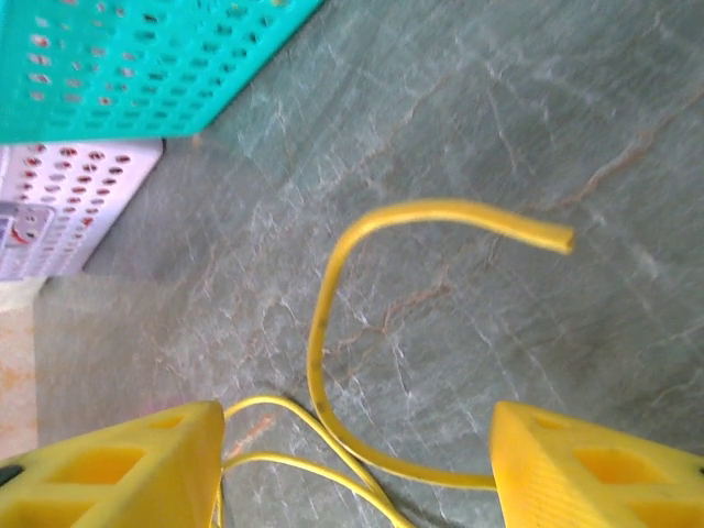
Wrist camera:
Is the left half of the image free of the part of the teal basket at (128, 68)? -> no
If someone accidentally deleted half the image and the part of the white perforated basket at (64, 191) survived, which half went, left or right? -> right
